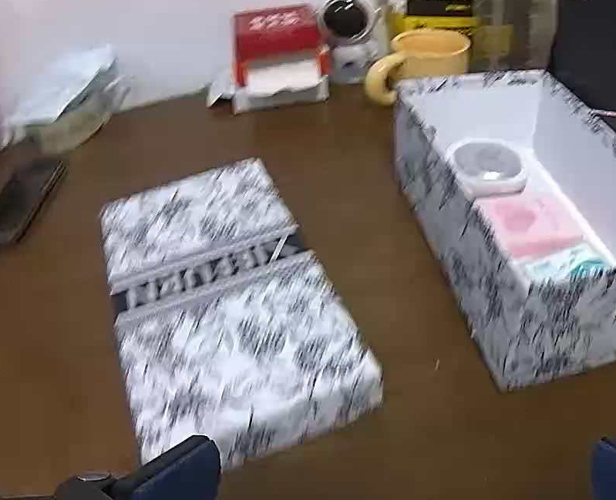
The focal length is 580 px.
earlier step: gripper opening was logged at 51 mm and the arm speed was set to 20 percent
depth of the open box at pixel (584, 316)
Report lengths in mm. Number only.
324

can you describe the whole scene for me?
a box lid with a black and white pattern and a dark band lies on a brown table, next to a matching open box with a few small things inside. behind them are a yellow mug, a red and white box and some other clutter, with a dark phone-like object off to the left. parts of the gripper show at the bottom edge.

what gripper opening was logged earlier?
the gripper opening was logged at 51 mm.

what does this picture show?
it shows a brown table with a patterned open box, its matching lid, and a mug and other items near the back.

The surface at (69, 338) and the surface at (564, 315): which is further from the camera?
surface at (69, 338)

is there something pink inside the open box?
yes, there's a pink item in it.

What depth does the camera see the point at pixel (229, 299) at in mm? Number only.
411

